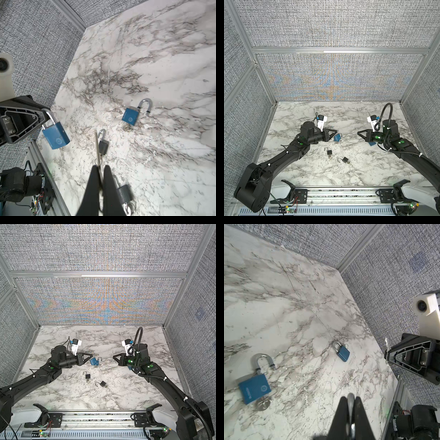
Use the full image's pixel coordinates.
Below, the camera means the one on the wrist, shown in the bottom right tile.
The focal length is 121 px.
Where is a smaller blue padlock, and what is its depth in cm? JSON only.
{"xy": [342, 352], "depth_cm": 40.7}
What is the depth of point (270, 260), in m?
0.370
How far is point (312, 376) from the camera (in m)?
0.305
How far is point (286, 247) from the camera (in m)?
0.464
